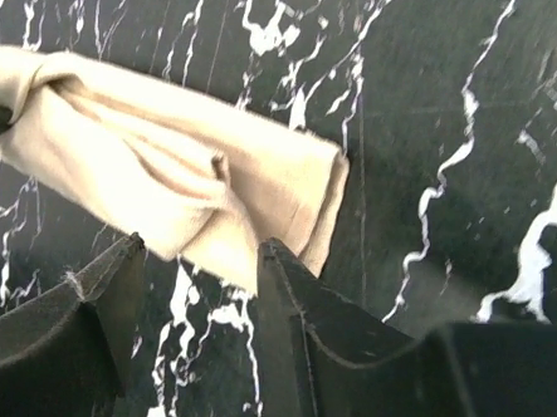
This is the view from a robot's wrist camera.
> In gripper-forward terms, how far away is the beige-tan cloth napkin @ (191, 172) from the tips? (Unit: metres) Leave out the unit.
0.073
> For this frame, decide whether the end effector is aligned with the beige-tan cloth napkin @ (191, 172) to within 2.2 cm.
No
